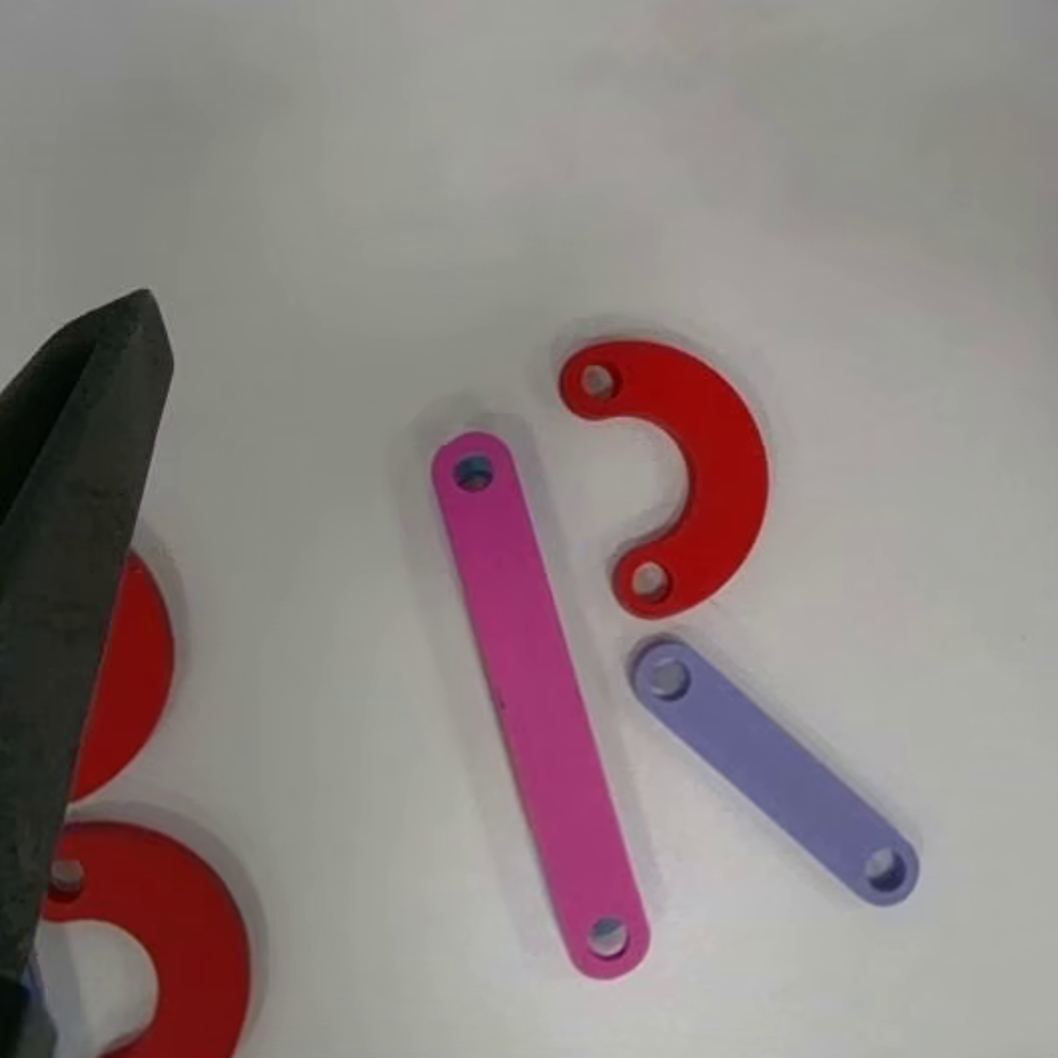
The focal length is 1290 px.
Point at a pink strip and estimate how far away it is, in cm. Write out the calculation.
Pixel: (551, 749)
Edge pixels: (461, 437), (616, 974)
Size in pixels = sqrt((616 - 461)^2 + (974 - 437)^2) = 559 px
Real size: about 13.2 cm
Distance = focal length * real size / size in pixels = 1290 * 13.2 / 559 = 30.5 cm
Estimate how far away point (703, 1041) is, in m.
0.31
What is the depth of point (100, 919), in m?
0.29
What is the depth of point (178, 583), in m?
0.30
